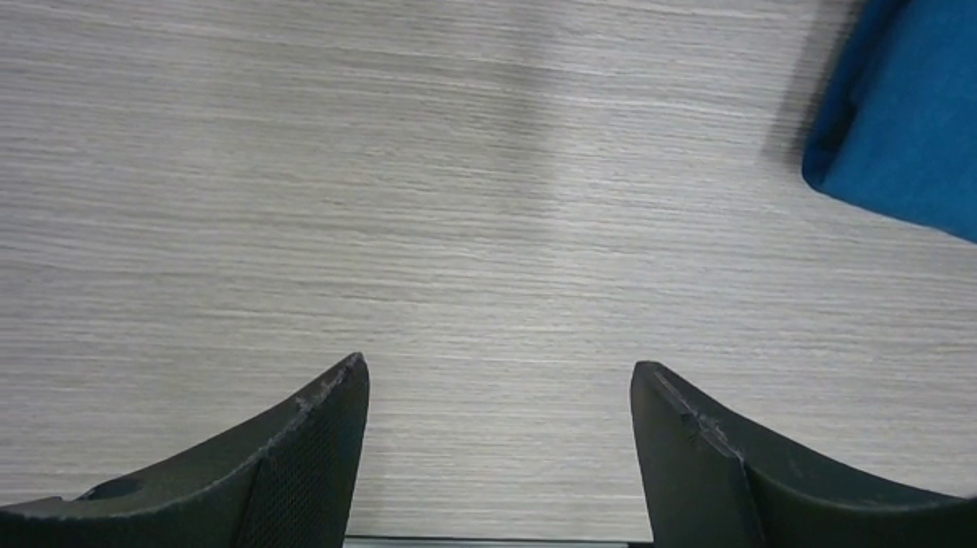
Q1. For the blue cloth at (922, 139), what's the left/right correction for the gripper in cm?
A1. Probably 16.1 cm to the right.

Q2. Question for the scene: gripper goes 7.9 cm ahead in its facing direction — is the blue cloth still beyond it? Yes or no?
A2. yes

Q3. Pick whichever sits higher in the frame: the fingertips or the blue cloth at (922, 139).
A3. In the frame, the blue cloth at (922, 139) appears higher than the fingertips.

